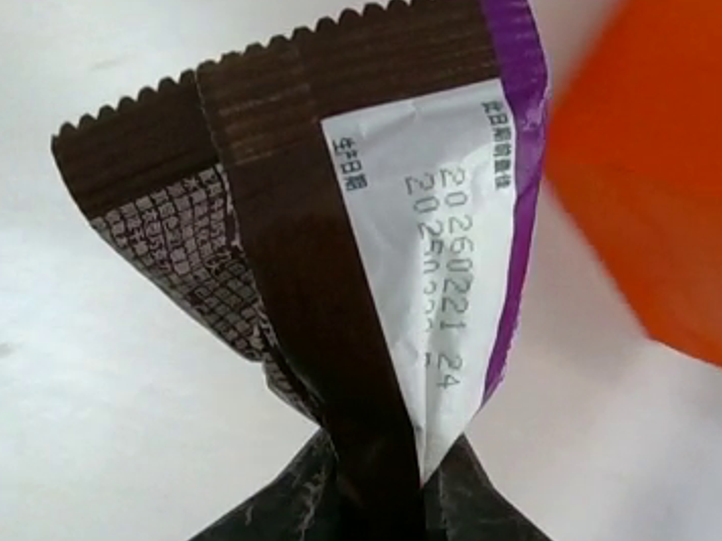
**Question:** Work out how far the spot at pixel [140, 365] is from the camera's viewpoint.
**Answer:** 28.2 cm.

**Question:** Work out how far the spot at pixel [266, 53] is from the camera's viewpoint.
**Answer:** 9.8 cm.

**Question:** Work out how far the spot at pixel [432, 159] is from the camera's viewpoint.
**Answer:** 9.6 cm.

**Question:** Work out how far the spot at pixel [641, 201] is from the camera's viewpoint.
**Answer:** 34.5 cm.

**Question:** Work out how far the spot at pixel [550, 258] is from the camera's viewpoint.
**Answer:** 41.1 cm.

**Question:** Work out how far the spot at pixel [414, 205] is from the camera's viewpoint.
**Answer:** 9.7 cm.

